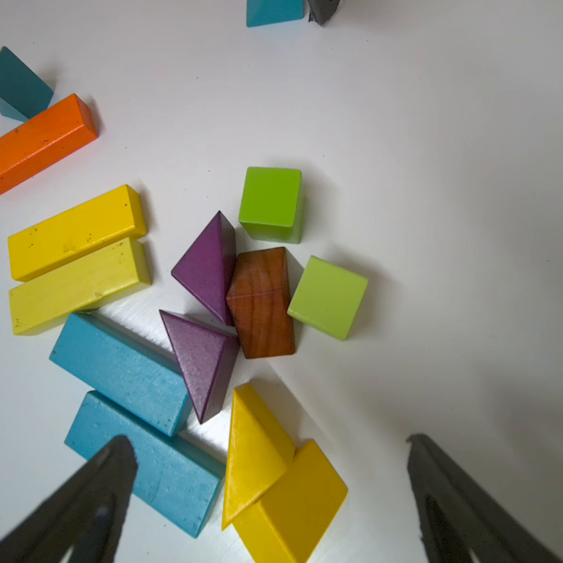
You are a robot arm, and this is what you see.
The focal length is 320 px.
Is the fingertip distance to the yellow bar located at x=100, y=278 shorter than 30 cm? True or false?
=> True.
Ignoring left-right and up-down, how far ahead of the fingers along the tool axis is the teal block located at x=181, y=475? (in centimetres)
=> 4.1
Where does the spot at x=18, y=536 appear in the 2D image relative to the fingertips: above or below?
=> Below.
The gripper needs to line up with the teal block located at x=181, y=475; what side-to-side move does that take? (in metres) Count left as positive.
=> +0.042
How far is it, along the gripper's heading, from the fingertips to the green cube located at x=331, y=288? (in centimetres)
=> 7.1
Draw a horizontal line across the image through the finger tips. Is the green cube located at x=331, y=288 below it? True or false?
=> False.
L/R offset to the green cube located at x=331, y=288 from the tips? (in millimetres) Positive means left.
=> -33
